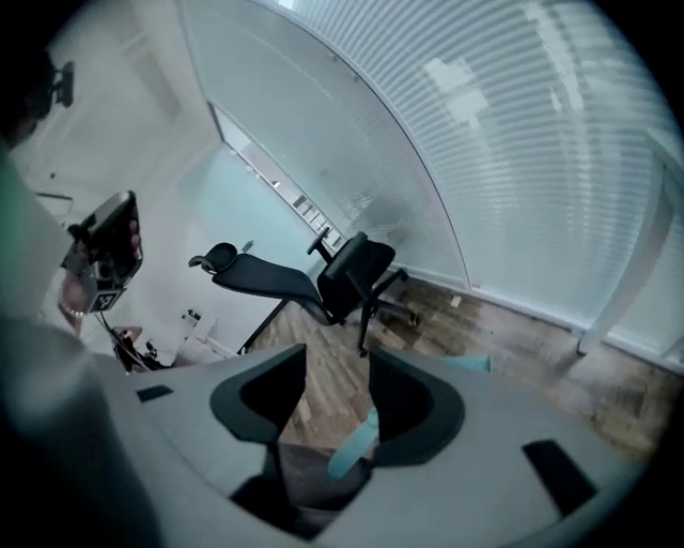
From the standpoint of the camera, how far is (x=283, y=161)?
106.8cm

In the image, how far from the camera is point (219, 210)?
1691mm

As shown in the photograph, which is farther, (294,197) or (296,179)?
(294,197)

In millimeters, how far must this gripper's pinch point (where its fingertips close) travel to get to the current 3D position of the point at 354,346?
1046

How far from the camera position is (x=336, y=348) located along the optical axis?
3.669 feet

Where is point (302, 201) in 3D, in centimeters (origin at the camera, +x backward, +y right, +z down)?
(-219.1, -56.3, -94.6)

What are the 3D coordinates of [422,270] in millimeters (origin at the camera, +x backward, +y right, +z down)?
(-1024, 542, 17)

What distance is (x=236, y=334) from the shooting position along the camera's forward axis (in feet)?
6.58

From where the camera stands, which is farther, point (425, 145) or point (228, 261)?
point (228, 261)

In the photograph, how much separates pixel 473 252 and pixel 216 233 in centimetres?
246.8

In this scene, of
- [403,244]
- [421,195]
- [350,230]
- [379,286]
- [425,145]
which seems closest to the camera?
[425,145]

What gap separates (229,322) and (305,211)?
1923 mm

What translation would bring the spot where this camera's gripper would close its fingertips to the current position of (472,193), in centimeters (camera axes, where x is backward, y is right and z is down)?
(-30.5, 42.9, -29.4)

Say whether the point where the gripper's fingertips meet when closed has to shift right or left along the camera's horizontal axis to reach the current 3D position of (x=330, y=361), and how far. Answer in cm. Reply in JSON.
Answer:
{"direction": "left", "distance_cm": 7.5}

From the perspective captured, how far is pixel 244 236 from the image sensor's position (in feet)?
6.16

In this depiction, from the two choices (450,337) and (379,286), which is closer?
(450,337)

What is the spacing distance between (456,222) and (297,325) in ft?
5.50

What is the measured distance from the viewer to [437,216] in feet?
1.99

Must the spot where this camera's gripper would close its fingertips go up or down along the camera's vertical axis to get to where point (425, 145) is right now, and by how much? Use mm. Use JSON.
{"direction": "up", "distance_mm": 437}

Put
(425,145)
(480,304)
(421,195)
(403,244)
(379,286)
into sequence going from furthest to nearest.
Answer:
(379,286) > (403,244) > (480,304) > (421,195) > (425,145)

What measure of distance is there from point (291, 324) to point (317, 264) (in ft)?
3.12

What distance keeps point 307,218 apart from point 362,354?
1913 mm

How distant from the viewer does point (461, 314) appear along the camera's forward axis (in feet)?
2.39

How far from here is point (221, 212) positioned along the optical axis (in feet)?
5.60

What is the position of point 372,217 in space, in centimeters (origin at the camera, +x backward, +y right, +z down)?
(-96.5, 18.6, -30.8)

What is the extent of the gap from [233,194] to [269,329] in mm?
1859

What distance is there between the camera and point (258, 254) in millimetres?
1986
